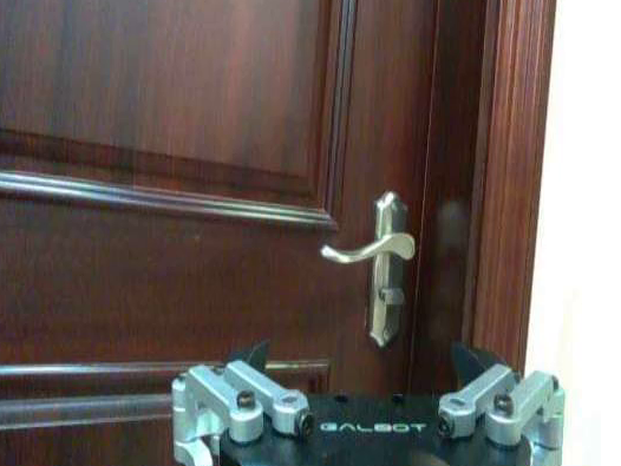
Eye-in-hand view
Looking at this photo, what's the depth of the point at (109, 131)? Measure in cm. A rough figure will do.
Around 39 cm.

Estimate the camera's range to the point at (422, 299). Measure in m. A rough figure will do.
Around 0.48 m.

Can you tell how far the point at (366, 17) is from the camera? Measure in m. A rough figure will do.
Around 0.46 m.

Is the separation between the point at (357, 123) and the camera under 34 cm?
No.

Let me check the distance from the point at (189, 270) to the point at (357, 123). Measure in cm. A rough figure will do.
Around 23 cm.

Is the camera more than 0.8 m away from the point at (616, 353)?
No.

